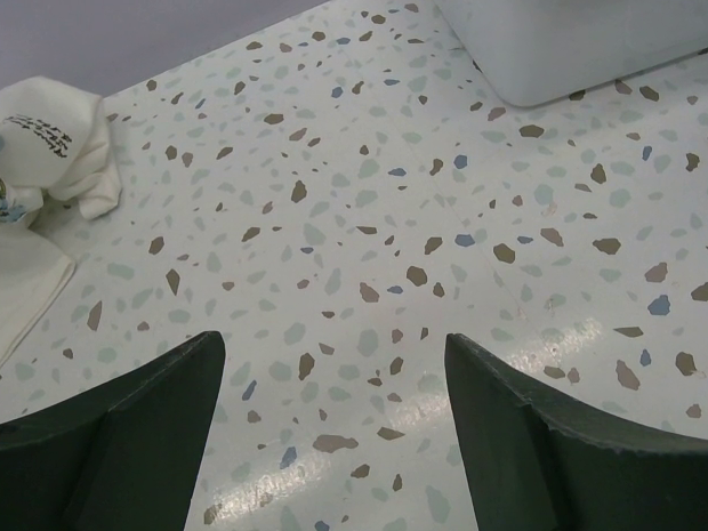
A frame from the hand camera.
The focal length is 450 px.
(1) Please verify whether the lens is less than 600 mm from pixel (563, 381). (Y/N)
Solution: Y
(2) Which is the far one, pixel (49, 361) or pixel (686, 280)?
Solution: Pixel (49, 361)
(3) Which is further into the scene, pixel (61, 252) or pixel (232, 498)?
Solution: Pixel (61, 252)
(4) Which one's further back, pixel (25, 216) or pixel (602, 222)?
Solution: Pixel (25, 216)
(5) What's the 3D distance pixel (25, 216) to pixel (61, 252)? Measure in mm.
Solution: 52 mm
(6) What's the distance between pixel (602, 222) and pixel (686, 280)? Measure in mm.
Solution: 71 mm
